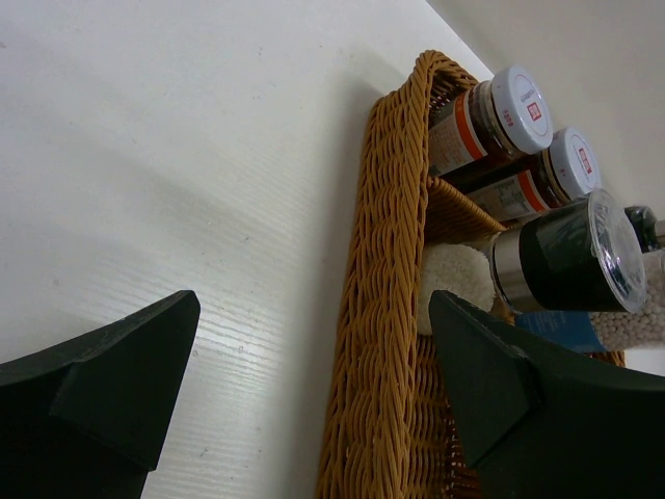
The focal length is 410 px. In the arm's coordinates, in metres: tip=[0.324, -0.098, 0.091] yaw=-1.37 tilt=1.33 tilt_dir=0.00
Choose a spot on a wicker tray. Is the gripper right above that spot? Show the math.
Wicker tray: pixel (391, 444)
Spot straight below the gripper: (219, 333)
Error right in the image ~ 0.060 m
Error up in the image ~ -0.052 m
Image right, in the arm's axes = (cos(yaw), sin(yaw)) = (cos(-1.37), sin(-1.37)) = (0.199, -0.980)
Image up, in the arm's axes = (-sin(yaw), cos(yaw)) = (0.980, 0.199)
Move = error right * image right + error up * image up = 0.060 * (0.199, -0.980) + (-0.052) * (0.980, 0.199) = (-0.039, -0.069) m
Target = tip + move = (0.324, -0.098) + (-0.039, -0.069) = (0.285, -0.167) m
Length of the move = sqrt((-0.039)**2 + (-0.069)**2) = 0.079 m
Lined up (within 0.02 m)? 0.079 >= 0.02, so no
